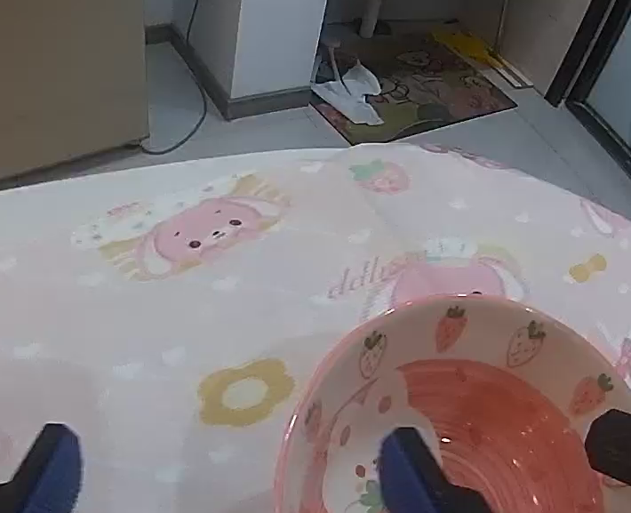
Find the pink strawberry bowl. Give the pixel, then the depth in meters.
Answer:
(539, 468), 0.162 meters

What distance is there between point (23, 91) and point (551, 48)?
1.738 meters

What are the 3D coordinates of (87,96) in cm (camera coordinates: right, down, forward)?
(-46.2, -34.2, 103.6)

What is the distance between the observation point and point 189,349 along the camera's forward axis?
196 mm

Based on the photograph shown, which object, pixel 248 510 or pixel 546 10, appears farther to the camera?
pixel 546 10

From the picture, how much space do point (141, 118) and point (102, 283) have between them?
1056mm

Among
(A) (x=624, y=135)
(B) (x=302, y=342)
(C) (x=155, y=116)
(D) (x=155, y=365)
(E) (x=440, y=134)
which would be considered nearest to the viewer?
(D) (x=155, y=365)

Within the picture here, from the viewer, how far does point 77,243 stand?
21.3 cm

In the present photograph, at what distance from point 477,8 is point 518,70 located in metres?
0.304

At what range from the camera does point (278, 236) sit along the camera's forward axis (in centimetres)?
23.8

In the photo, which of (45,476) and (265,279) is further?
(265,279)

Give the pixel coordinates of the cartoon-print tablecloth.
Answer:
(139, 339)

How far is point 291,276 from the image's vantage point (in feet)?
0.744

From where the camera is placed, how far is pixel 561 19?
1698mm

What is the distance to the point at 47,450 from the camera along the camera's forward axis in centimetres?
9.3

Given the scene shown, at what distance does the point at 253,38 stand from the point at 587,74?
1.267 meters

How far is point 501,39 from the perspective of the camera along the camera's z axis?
1967 mm

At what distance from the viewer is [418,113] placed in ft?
5.167

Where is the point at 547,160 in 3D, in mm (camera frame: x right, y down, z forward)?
(744, -308, 1622)
